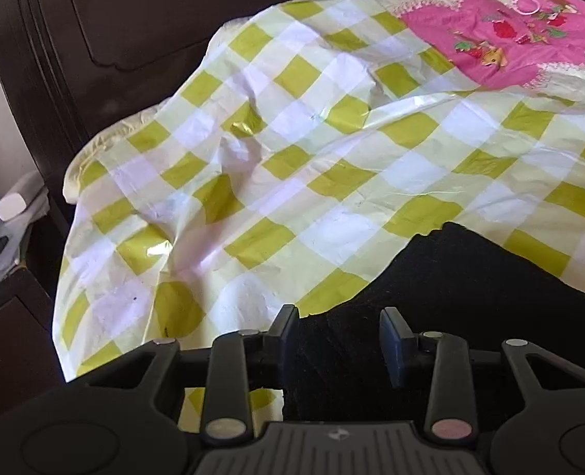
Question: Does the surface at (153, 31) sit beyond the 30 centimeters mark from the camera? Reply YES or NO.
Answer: YES

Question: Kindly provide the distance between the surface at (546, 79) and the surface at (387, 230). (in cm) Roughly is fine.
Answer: It comes to 44 centimeters.

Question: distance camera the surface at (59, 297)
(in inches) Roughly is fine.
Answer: Its depth is about 14 inches.

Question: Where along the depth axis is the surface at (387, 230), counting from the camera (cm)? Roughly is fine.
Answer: The depth is 32 centimeters.

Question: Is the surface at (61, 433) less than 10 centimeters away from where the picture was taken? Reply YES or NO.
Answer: YES

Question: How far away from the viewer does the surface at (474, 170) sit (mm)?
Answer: Somewhere near 350 millimeters.

